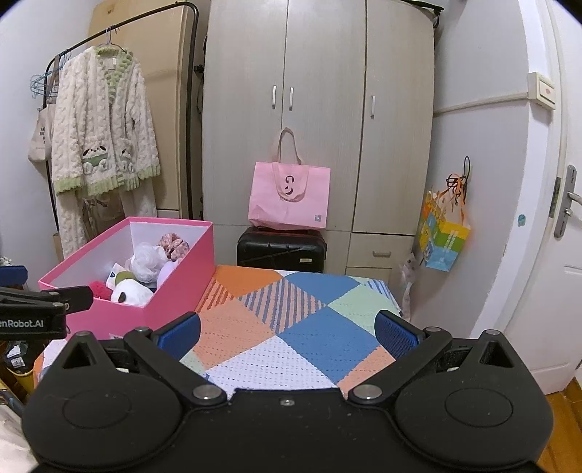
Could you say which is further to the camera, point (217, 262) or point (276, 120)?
point (217, 262)

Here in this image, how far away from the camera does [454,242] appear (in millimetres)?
815

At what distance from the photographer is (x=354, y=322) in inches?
17.36

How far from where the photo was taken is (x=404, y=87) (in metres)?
0.98

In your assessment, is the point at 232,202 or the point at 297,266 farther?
the point at 232,202

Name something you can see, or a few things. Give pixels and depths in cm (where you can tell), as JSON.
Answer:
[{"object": "colourful bag", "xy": [442, 236], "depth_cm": 82.4}, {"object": "box", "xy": [175, 291], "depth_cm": 34.9}, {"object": "door", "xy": [554, 303]}, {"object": "black suitcase", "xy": [282, 251], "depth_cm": 106.5}]

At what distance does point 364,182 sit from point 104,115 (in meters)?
1.18

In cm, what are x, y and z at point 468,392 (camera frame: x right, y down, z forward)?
(4.1, 3.2, 4.5)

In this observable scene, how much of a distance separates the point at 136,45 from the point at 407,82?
1.39m

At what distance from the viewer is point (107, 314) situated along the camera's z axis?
26.8cm

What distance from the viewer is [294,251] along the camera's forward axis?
1062mm

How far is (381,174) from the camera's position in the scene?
1157mm

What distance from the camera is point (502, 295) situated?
641 millimetres

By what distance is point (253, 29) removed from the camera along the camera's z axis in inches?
34.68

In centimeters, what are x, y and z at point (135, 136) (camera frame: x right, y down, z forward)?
(-71.3, -55.2, 104.8)

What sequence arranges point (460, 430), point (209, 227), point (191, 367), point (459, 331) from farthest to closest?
point (459, 331) > point (209, 227) > point (191, 367) > point (460, 430)

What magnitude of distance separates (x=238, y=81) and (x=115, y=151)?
1.991 ft

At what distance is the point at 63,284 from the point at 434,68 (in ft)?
5.27
